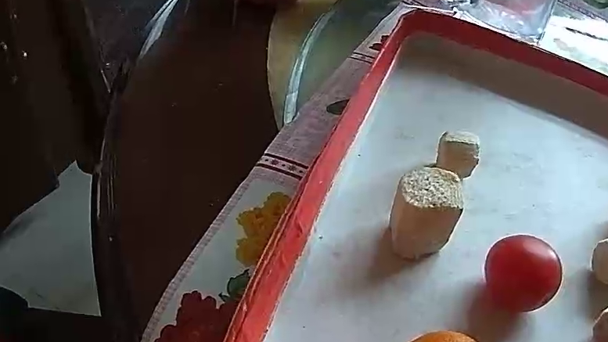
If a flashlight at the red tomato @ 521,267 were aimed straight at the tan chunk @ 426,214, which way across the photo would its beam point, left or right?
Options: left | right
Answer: left
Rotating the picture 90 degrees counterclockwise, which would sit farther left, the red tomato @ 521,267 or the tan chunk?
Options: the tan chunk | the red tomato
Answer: the tan chunk
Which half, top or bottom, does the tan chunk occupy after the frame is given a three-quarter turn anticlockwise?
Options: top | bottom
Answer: bottom
